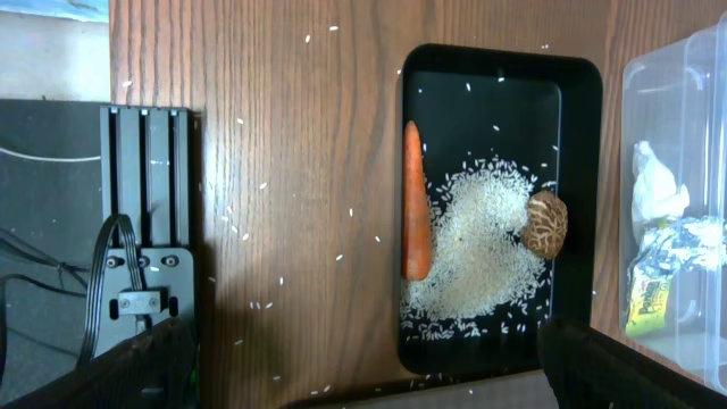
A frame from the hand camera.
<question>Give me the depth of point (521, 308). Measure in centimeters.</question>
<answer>About 36.5cm.</answer>
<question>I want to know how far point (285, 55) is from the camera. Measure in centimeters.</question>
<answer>About 30.2cm.</answer>
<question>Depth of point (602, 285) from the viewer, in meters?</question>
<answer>About 0.387m.</answer>
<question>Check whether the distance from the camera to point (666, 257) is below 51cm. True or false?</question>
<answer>True.</answer>
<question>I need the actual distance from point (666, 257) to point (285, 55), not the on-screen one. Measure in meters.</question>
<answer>About 0.411m.</answer>
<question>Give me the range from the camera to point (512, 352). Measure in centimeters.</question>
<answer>About 36.3cm.</answer>
